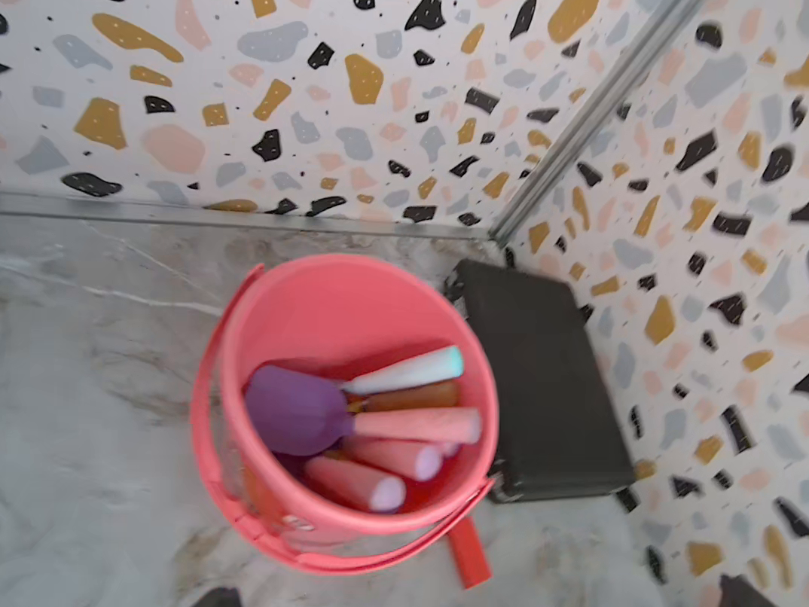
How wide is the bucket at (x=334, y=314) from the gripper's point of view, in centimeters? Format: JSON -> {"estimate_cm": 22.6}
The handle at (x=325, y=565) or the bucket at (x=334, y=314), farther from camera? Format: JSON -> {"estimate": "bucket"}
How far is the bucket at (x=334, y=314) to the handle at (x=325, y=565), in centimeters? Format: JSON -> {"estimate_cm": 19.0}
